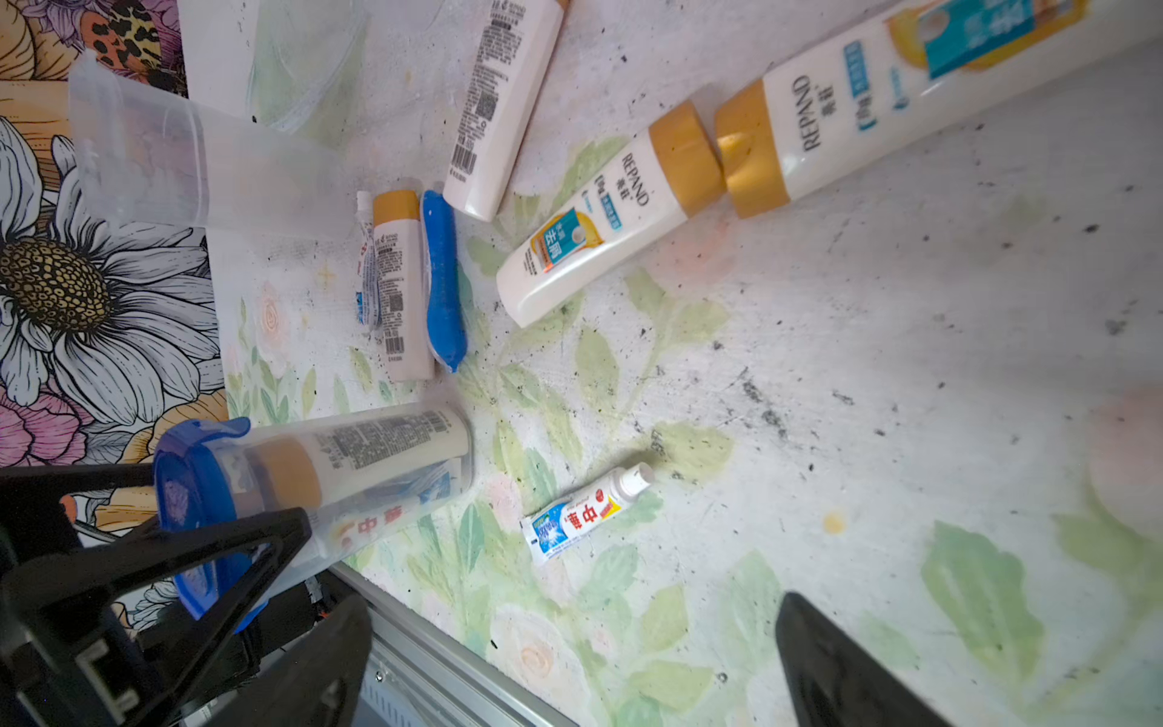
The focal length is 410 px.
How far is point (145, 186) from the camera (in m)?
0.23
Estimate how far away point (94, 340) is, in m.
0.51
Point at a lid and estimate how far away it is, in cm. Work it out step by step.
Position in the image: (680, 142)
Endpoints: (666, 113), (708, 204)
Size in pixels = sqrt((708 - 666)^2 + (204 - 113)^2) = 100 px
Real size ≈ 3.9 cm
Distance = focal length * real size / size in pixels = 410 * 3.9 / 100 = 16.0 cm
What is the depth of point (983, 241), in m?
0.13
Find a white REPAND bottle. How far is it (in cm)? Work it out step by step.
Position in the image: (518, 36)
Endpoints: (467, 91), (531, 112)
Size in pixels = sqrt((531 - 467)^2 + (112 - 91)^2) = 67 px
Real size ≈ 3.5 cm
Distance = focal length * real size / size in pixels = 410 * 3.5 / 67 = 21.4 cm
